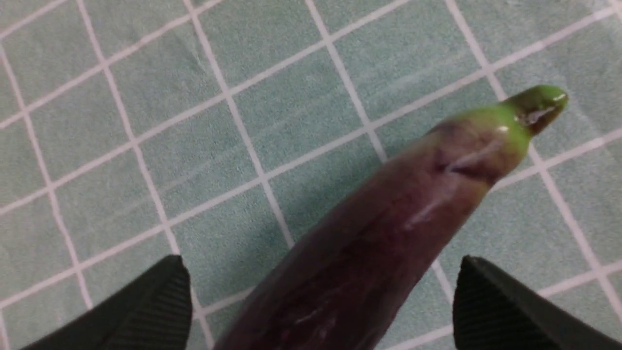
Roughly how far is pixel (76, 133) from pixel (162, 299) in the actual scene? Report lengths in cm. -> Around 14 cm.
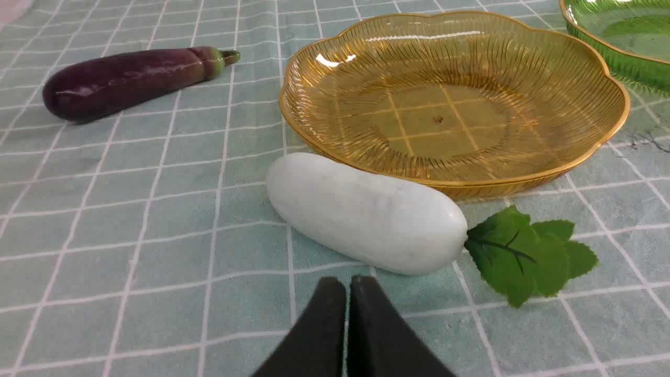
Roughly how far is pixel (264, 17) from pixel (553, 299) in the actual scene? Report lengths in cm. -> Around 46 cm.
